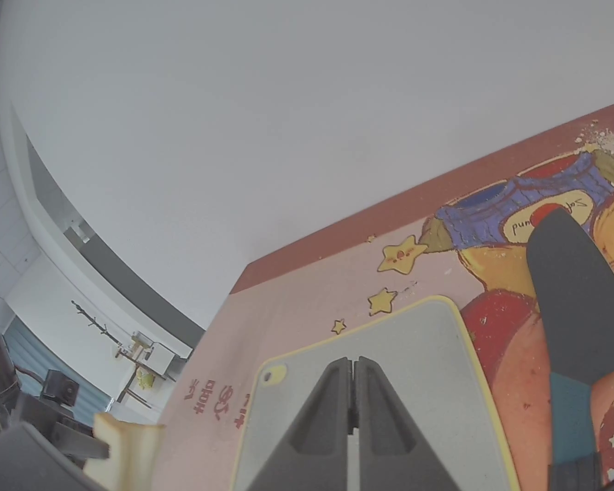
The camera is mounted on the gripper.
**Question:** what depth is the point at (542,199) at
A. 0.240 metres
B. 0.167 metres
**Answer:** B.

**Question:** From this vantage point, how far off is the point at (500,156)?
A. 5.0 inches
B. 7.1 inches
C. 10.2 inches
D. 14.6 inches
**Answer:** C.

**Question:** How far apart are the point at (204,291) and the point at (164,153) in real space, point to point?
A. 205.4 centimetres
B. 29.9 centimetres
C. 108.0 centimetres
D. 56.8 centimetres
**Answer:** D.

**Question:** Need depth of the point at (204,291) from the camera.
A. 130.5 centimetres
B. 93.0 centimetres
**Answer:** B.

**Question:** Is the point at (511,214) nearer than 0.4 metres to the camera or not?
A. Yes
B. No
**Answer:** A.

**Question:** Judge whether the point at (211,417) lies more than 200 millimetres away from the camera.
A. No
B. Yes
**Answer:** B.

